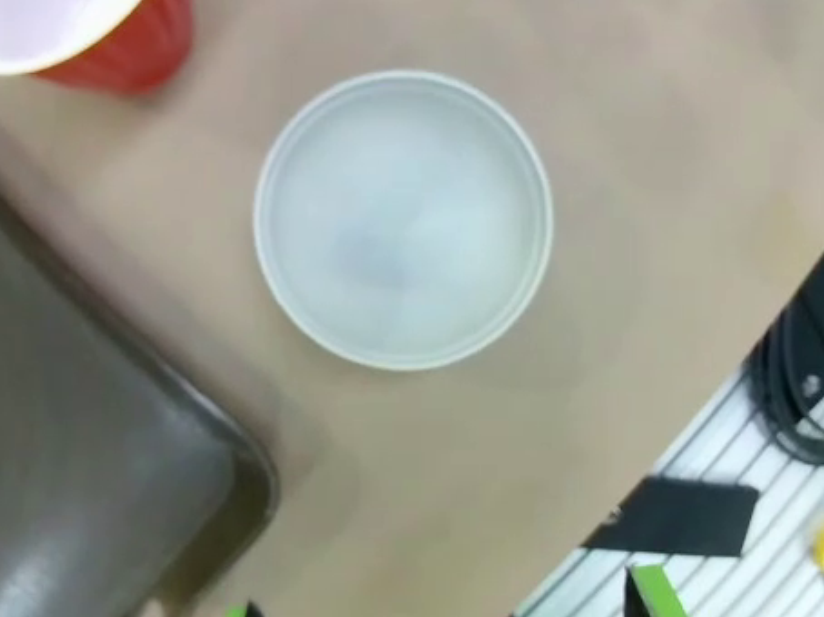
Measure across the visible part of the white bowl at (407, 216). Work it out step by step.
True span ≈ 12.4 cm
Edges: (403, 71), (403, 369)
Span in the image = 369 - 71 = 298 px
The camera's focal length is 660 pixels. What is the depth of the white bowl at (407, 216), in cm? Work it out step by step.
Depth = focal length · true span / span in the image = 660 · 12.4 / 298 = 27.5 cm
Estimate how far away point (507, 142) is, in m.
0.270
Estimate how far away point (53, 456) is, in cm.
27.8
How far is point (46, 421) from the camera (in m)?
0.276
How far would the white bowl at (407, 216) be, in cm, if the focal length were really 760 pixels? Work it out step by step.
Depth = focal length · true span / span in the image = 760 · 12.4 / 298 = 31.6 cm
